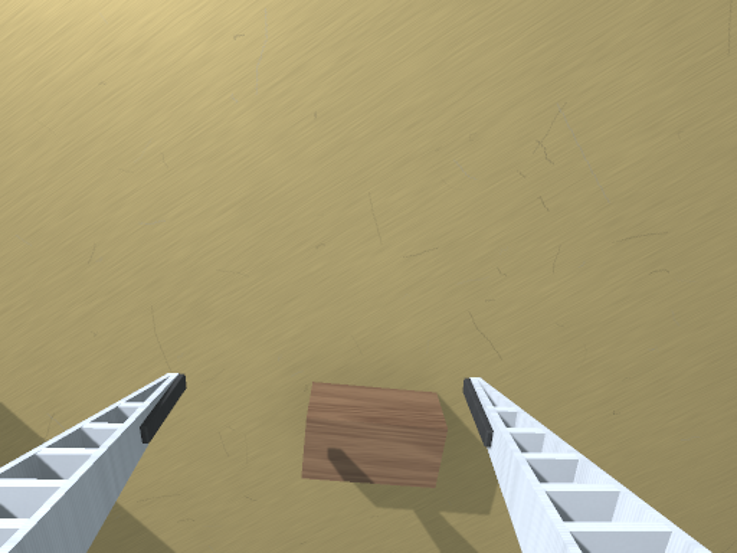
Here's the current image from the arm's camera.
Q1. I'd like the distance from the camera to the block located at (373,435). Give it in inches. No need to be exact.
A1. 8 inches

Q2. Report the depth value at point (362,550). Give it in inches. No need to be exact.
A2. 11 inches

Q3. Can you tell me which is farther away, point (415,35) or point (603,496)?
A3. point (415,35)

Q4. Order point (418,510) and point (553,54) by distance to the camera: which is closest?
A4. point (553,54)

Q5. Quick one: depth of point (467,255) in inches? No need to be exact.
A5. 8 inches

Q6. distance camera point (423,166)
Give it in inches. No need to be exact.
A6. 8 inches

